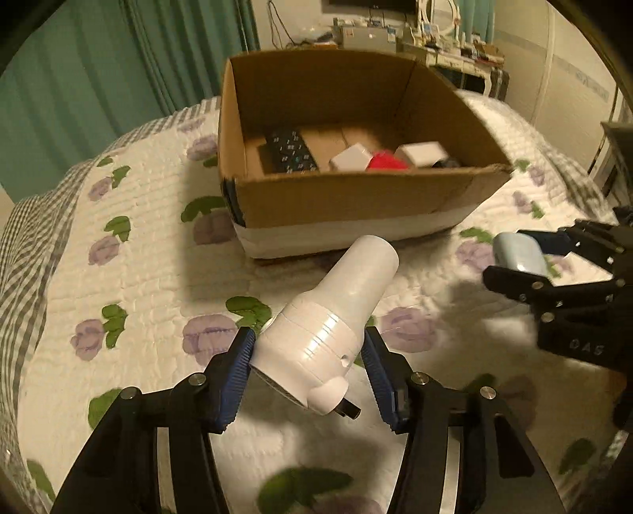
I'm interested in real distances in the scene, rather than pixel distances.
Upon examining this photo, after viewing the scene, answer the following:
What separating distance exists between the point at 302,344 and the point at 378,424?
0.263ft

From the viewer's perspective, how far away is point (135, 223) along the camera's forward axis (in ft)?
0.699

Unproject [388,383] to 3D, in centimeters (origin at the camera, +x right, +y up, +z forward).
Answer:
(2.9, -4.0, 7.7)

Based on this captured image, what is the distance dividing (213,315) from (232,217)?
0.079m

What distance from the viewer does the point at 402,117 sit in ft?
0.858

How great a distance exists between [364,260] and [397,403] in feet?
0.255

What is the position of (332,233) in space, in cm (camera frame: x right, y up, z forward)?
(1.7, 2.5, 16.2)

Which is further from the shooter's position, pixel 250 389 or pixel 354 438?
pixel 250 389

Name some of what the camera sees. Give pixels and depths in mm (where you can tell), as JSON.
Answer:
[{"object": "blue case", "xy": [518, 251]}, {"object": "cardboard box", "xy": [348, 202], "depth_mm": 131}, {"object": "black remote", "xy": [291, 152], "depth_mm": 223}, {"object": "cluttered desk", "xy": [415, 40]}]

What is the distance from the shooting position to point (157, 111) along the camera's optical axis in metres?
1.406

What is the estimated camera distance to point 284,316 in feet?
0.348

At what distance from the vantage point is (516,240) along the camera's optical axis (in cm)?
12.9

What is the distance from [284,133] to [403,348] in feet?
0.783

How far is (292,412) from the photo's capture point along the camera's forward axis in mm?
130

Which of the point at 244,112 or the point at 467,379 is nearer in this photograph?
the point at 467,379

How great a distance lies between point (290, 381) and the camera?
3.48 inches

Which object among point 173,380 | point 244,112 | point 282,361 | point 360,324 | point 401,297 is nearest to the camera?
point 282,361

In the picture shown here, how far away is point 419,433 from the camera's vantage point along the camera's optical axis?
52mm
